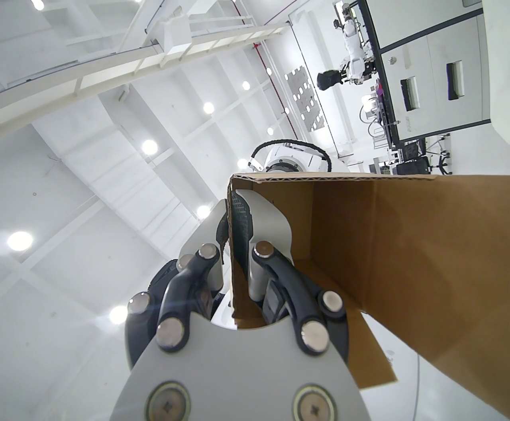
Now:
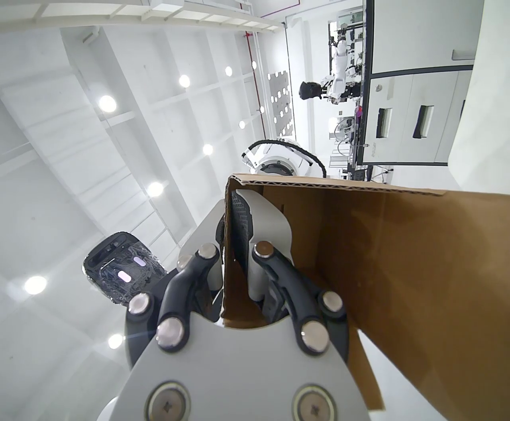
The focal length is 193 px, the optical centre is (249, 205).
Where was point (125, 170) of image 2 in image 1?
[175, 200]
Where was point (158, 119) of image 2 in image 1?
[193, 148]
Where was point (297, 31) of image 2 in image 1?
[303, 24]
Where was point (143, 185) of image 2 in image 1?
[192, 210]
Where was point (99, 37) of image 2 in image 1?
[131, 93]
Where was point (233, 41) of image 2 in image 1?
[244, 56]
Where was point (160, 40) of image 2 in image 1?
[180, 78]
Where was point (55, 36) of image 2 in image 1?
[96, 101]
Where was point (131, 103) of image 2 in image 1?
[168, 141]
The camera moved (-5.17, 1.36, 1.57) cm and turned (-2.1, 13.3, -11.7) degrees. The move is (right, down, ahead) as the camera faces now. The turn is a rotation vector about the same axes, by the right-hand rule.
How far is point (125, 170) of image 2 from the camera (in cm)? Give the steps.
In image 1: (175, 200)
Lens distortion: small
Without the rotation = (175, 200) rotated by (2.1, -13.3, 11.7) degrees = (121, 170)
Parallax in x = 121 - 125 = -4 px, too small to triangulate
Estimated depth ≈ 416.5 cm
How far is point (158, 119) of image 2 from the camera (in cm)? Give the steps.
In image 1: (193, 148)
Lens distortion: small
Without the rotation = (193, 148) rotated by (2.1, -13.3, 11.7) degrees = (155, 118)
Parallax in x = 155 - 158 = -3 px, too small to triangulate
Estimated depth ≈ 449.8 cm
